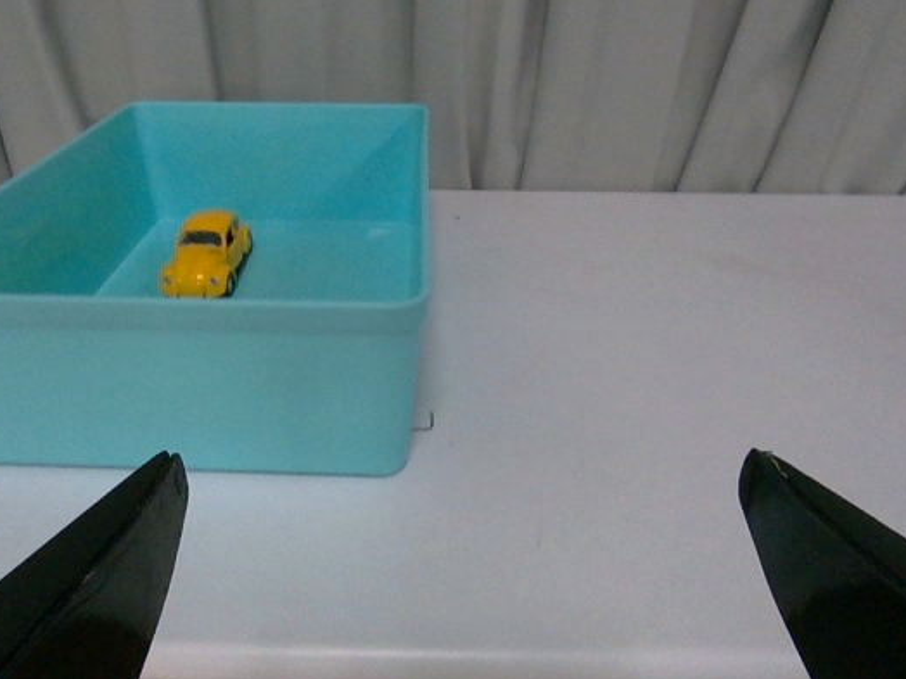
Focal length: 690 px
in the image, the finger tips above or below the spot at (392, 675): Above.
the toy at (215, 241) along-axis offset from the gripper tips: 384 mm.
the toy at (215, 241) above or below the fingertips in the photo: Above.
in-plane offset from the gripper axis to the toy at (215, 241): Left by 135 mm, down by 137 mm.
